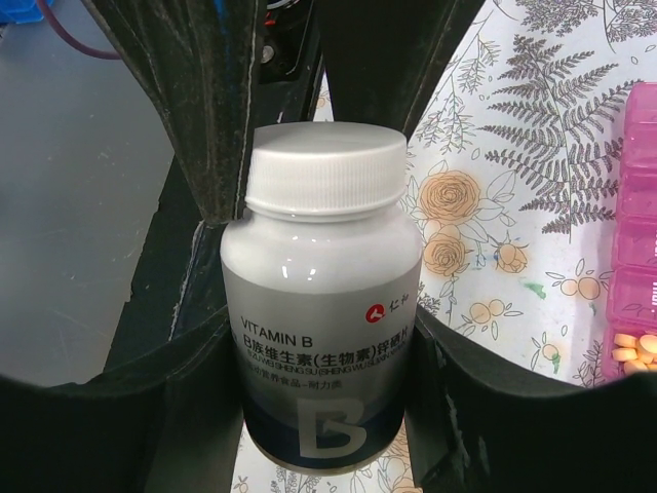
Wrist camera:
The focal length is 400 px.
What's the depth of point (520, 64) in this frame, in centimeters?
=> 28.5 centimeters
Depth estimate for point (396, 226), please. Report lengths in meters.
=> 0.090 meters
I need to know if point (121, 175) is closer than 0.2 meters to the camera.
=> no
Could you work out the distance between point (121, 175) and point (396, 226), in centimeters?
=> 36.8 centimeters
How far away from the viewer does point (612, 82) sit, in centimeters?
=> 26.0 centimeters
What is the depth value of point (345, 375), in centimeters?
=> 9.2 centimeters
